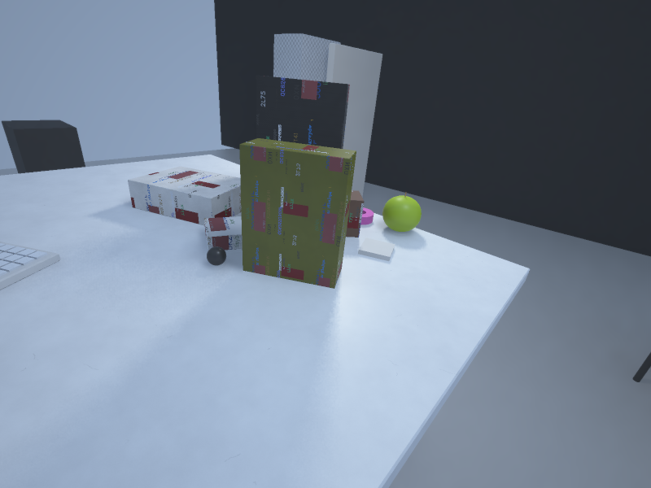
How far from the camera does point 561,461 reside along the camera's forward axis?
1.212 metres

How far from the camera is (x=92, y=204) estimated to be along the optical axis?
2.367 feet

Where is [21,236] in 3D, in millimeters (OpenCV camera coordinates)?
(-524, -13, 570)

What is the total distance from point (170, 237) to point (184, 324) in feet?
0.860

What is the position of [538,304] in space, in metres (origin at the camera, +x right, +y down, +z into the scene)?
(1.375, 0.392, 2.138)

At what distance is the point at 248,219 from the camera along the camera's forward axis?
19.30 inches

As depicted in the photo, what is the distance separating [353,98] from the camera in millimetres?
2672

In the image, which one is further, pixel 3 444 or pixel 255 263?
pixel 255 263

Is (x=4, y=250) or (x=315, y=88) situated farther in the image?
(x=315, y=88)

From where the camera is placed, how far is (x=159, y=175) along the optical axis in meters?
0.745

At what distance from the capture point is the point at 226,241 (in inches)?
22.90

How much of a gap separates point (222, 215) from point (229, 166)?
19.10 inches

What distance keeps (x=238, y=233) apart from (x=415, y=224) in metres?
0.365

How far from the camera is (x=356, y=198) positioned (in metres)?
0.664

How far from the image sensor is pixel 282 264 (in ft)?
1.676

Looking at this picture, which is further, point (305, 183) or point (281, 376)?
point (305, 183)

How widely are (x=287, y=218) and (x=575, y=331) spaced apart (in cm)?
215.5
